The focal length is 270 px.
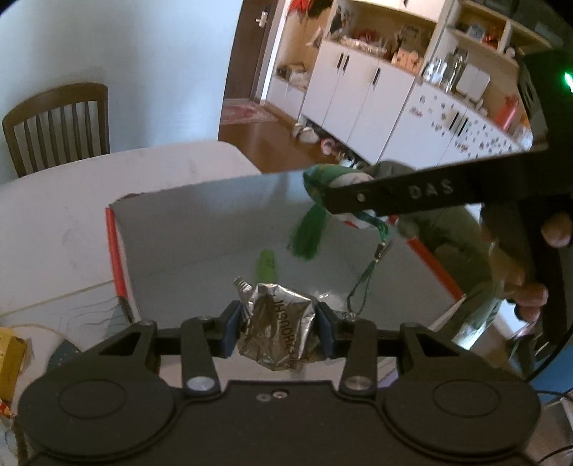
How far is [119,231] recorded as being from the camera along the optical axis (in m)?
0.205

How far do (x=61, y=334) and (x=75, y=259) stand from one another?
0.342ft

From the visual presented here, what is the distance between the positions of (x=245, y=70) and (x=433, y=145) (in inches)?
84.87

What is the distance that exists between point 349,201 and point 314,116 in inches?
95.29

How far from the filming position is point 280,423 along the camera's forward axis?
48mm

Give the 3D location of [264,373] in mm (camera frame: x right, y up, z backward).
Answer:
(-17, -122, -235)

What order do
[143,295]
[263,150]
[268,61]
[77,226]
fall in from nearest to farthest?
1. [143,295]
2. [77,226]
3. [263,150]
4. [268,61]

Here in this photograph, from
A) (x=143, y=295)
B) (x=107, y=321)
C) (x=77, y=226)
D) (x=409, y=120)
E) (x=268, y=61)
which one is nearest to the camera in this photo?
(x=107, y=321)

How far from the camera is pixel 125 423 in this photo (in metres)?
0.040

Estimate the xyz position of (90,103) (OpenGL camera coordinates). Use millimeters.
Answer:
(-703, 522, -687)

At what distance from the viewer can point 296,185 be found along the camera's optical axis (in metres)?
0.293

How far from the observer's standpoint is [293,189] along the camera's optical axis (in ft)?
0.970

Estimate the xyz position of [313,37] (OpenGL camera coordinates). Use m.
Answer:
(0.293, 1.935, -1.930)

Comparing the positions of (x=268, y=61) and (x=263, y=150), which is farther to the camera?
(x=268, y=61)

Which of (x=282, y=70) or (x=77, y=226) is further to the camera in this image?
(x=282, y=70)

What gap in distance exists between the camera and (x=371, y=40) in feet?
5.634

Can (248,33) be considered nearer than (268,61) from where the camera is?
Yes

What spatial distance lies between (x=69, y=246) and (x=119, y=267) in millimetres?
197

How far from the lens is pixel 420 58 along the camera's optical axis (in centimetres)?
140.4

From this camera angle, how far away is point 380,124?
1743 millimetres

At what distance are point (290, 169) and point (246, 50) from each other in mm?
1601

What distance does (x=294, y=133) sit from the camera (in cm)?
233.2

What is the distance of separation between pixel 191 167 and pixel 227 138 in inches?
72.60
